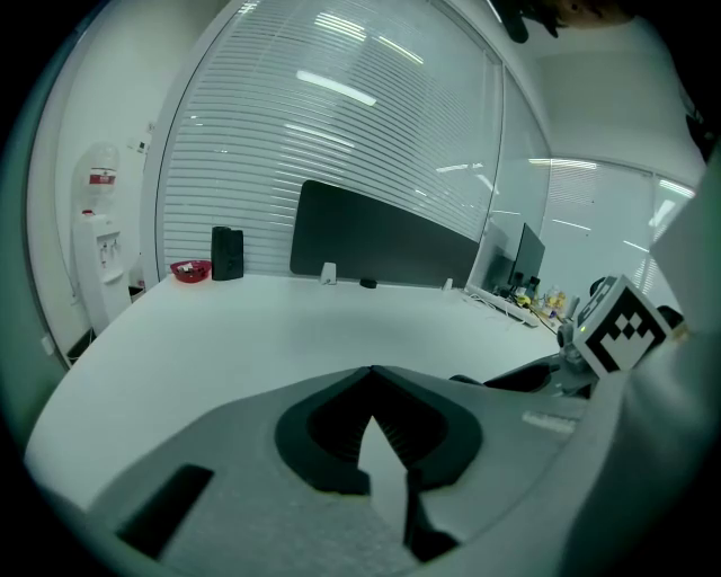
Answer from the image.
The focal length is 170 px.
camera distance: the dark divider panel located at (383,243) less than the black box located at (227,254)?
Nope
depth check: the point at (252,236) beyond the point at (358,362)?
Yep
What distance is there between the black box located at (227,254) and the dark divider panel located at (383,243), in cm?
40.4 centimetres or so.
